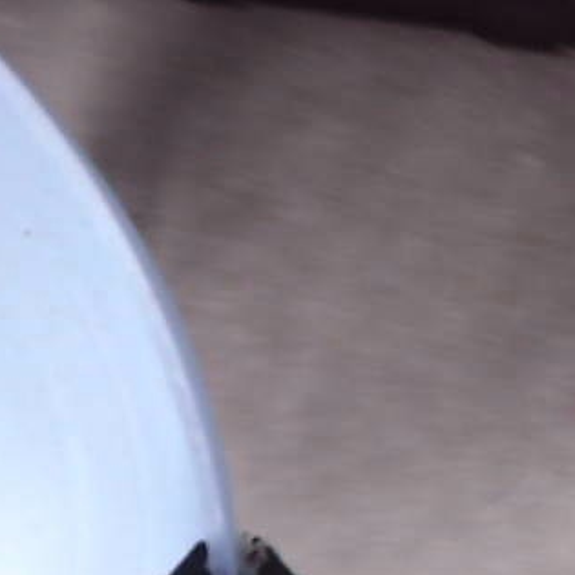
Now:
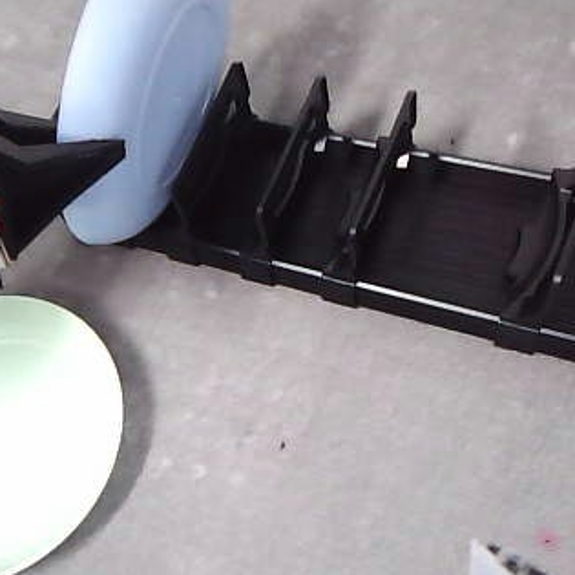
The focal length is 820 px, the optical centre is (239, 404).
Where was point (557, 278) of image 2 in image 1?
out of view
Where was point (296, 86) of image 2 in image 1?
out of view
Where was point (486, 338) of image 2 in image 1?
[487, 42]
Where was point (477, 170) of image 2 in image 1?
out of view
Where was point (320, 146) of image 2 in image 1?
out of view
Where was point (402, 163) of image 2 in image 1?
out of view
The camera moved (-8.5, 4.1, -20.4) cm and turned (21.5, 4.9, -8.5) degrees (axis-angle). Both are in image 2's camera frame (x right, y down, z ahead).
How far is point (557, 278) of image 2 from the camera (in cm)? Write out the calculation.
Same point in image 1: out of view, so can't triangulate
Depth ≈ 45.0 cm
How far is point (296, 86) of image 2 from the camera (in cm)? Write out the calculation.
Same point in image 1: out of view, so can't triangulate
Depth ≈ 60.2 cm
